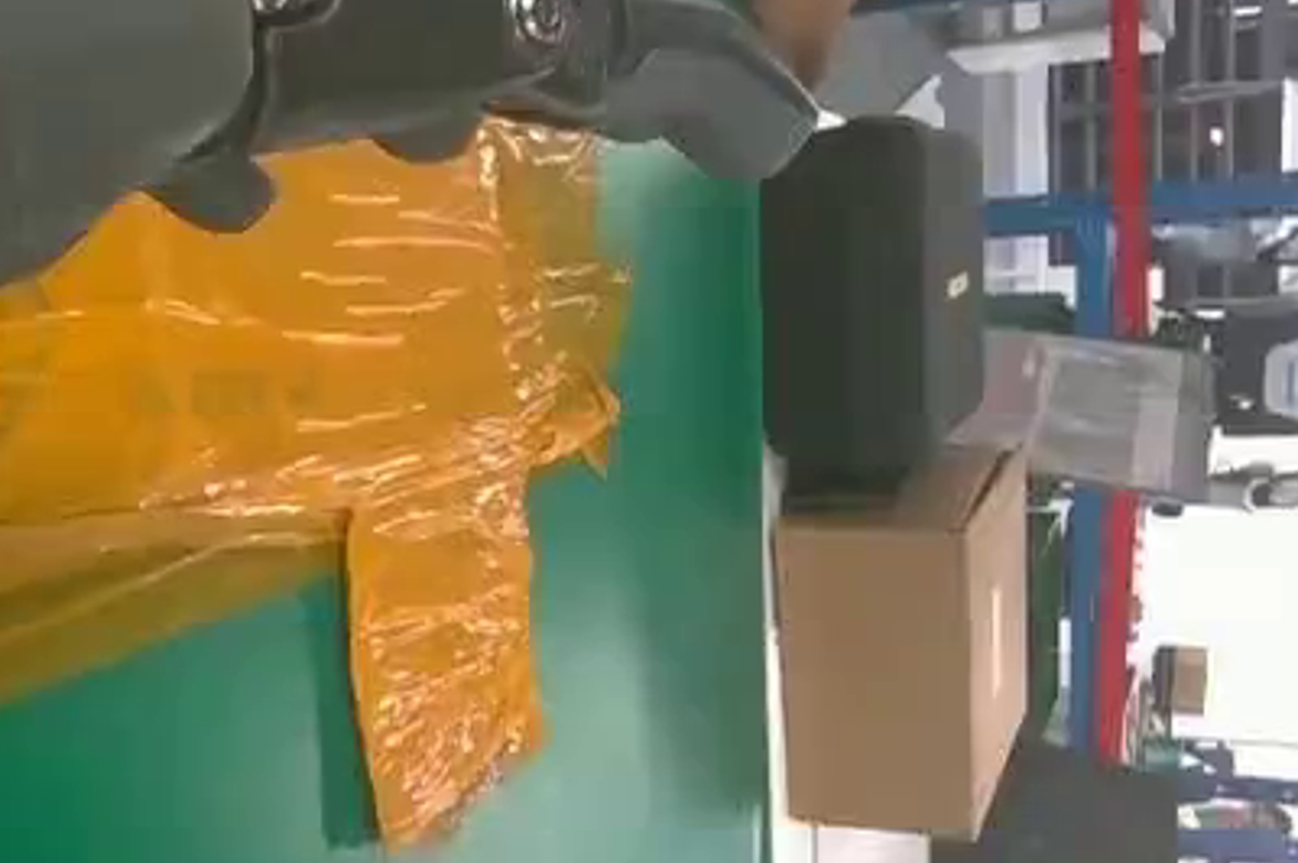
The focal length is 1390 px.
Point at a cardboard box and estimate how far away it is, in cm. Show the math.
Location: (903, 598)
Endpoints: (902, 498), (902, 832)
Size in the image = 832 - 498 = 334 px
Real size ~ 21.1 cm
Depth = focal length * real size / size in the image = 1390 * 21.1 / 334 = 87.8 cm
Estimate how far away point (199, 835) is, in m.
0.387
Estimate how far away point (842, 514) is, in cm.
85.5
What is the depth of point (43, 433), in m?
0.326
